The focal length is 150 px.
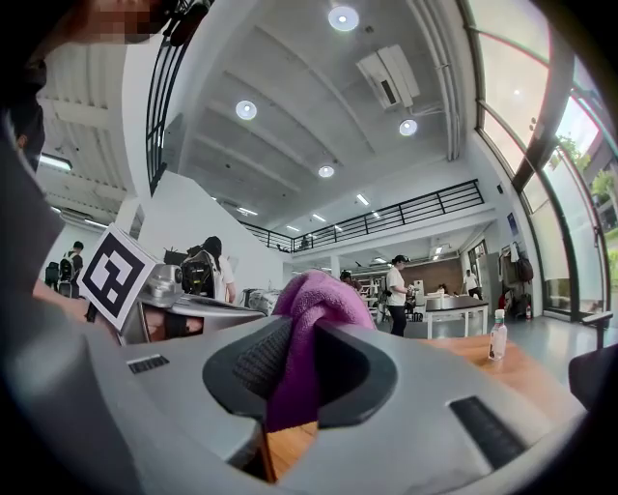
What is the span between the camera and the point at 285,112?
352.9cm

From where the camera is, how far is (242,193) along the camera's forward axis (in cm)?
680.2

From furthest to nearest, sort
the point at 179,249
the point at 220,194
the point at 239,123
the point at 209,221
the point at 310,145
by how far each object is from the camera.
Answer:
the point at 220,194
the point at 310,145
the point at 239,123
the point at 209,221
the point at 179,249

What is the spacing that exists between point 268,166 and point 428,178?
5.780m

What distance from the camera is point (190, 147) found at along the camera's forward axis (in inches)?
161.45

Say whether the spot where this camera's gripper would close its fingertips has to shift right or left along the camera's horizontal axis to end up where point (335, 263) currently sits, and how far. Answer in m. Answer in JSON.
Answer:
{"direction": "right", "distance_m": 1.112}

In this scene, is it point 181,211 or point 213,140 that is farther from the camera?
point 213,140

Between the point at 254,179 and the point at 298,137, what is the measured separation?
2.750 meters

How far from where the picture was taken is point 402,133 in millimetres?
2809

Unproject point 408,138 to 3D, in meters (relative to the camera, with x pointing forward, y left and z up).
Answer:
(3.548, -3.434, 3.491)

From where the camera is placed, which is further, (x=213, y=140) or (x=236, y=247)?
(x=213, y=140)

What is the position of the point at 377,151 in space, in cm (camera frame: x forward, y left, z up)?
(436.7, -258.9, 333.9)

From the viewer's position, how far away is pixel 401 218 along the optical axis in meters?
3.928

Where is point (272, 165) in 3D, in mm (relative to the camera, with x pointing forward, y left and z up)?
(5471, 1299, 3233)

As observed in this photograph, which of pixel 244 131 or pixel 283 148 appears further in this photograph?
pixel 283 148

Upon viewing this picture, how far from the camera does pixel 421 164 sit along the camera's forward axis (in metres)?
3.646

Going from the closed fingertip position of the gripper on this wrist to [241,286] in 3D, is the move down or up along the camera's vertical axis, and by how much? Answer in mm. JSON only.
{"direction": "down", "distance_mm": 967}

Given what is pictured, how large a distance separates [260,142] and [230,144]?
112.6cm

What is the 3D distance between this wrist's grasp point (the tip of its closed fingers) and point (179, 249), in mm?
3486

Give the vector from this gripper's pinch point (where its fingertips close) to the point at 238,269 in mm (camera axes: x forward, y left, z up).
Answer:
(3278, 1605, -548)

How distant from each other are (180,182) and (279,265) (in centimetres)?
351.5

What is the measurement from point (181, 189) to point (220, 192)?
4303 mm

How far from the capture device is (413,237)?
3482 millimetres

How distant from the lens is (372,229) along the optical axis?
4.609 m

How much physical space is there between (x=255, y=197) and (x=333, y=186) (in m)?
3.948

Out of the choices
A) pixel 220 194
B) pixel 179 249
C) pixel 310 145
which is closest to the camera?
pixel 179 249

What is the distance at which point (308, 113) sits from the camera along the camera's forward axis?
3.519 m
